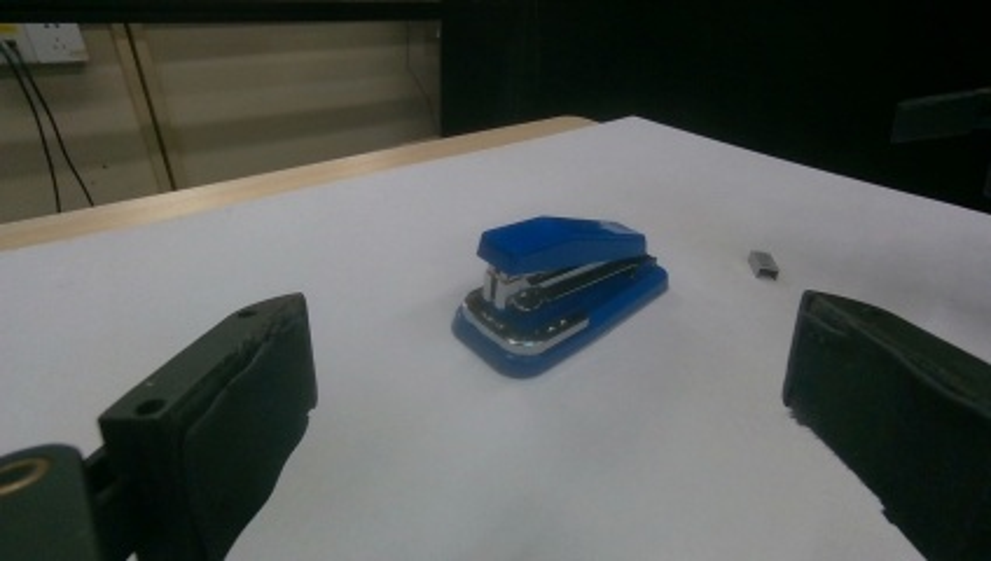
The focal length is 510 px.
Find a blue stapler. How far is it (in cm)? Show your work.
Position in the image: (573, 274)
Edges: (459, 336), (629, 229)
Apparent size = √((629 − 459)² + (336 − 229)²) = 201 px
True size ≈ 11.0 cm
Distance from the camera = focal length × true size / apparent size = 510 × 11.0 / 201 = 27.9 cm
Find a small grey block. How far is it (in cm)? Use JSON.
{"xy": [763, 262], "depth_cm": 34.0}
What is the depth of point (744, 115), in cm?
91.9
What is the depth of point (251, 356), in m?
0.072
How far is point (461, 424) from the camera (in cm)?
21.3
